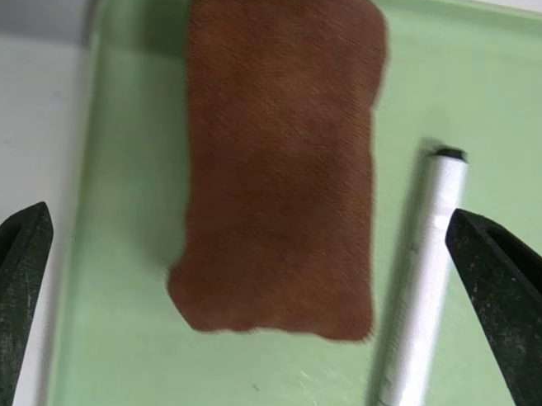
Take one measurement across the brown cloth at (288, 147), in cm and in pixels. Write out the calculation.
Actual size ≈ 6.8 cm
Opposite edges: (188, 141), (372, 153)
Apparent size = √((372 - 188)² + (153 - 141)²) = 184 px
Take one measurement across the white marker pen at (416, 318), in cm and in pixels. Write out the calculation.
Actual size ≈ 1.8 cm
Opposite edges: (399, 315), (438, 323)
Apparent size = √((438 - 399)² + (323 - 315)²) = 40 px
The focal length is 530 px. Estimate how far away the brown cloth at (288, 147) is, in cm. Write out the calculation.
Distance from the camera = focal length · actual size / apparent size = 530 · 6.8 / 184 = 19.6 cm
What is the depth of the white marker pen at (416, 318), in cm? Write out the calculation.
Distance from the camera = focal length · actual size / apparent size = 530 · 1.8 / 40 = 23.9 cm
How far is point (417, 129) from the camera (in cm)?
24.8
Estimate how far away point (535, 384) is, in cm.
9.0
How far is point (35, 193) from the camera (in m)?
0.230
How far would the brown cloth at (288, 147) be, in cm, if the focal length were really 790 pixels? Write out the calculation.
Distance from the camera = focal length · actual size / apparent size = 790 · 6.8 / 184 = 29.2 cm
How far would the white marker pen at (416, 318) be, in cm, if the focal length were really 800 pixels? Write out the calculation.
Distance from the camera = focal length · actual size / apparent size = 800 · 1.8 / 40 = 36.0 cm
